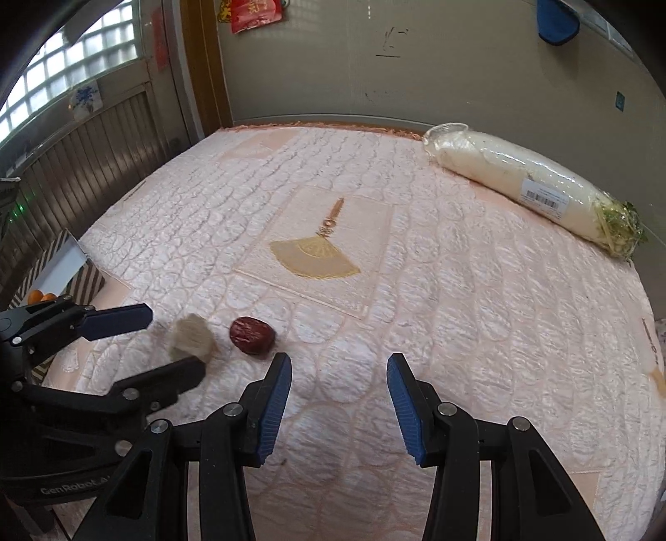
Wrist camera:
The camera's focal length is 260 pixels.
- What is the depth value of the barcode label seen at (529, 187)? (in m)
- Approximately 0.203 metres.
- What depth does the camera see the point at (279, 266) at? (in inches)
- Approximately 7.4 inches.
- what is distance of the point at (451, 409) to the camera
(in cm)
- Approximately 8.1 centimetres.
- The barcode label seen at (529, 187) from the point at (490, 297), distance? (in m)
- Approximately 0.162 metres.
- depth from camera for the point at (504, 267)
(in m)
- Approximately 0.178 metres.
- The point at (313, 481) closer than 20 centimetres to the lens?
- Yep.
